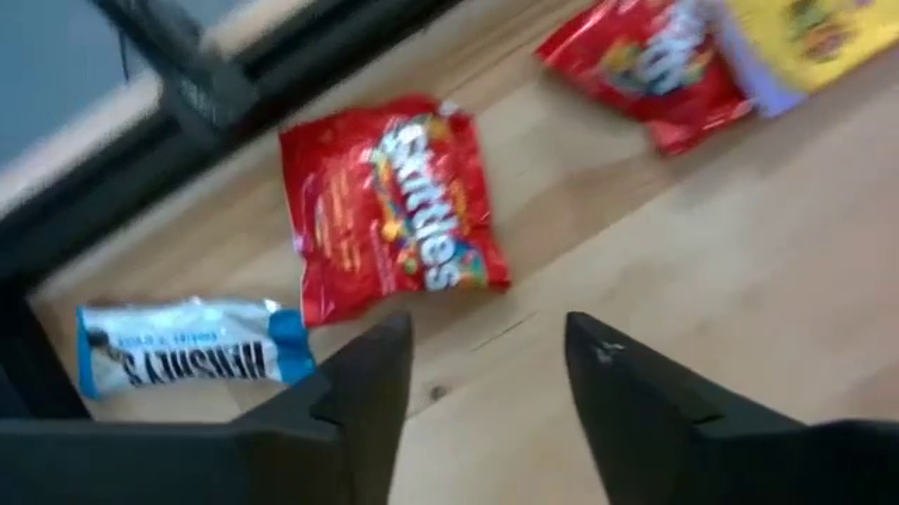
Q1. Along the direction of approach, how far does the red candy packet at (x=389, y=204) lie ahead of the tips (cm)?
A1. Approx. 5 centimeters

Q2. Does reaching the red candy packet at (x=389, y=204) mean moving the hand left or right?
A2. Left

